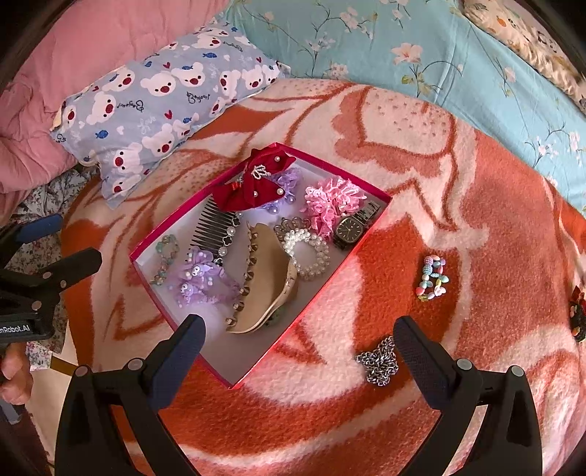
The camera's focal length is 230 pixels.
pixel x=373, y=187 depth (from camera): 11.0 inches
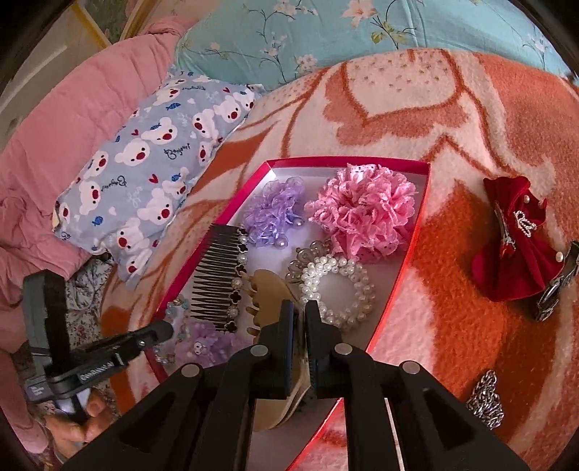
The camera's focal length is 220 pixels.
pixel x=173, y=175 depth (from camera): 14.7 inches
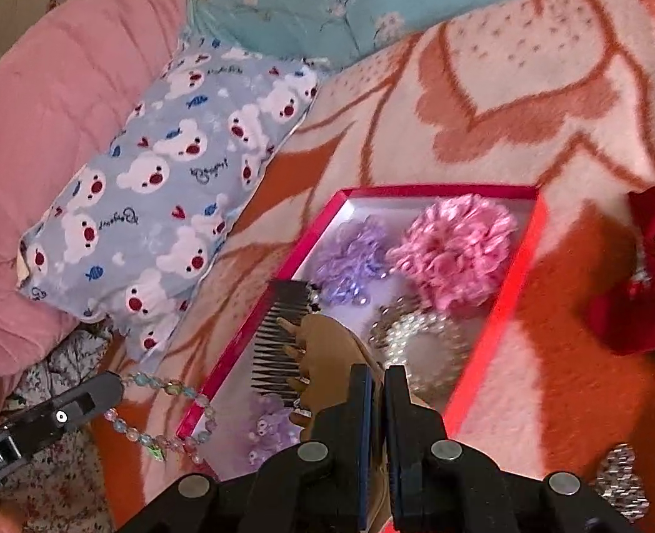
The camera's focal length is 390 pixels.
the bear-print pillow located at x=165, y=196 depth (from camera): 18.7 inches
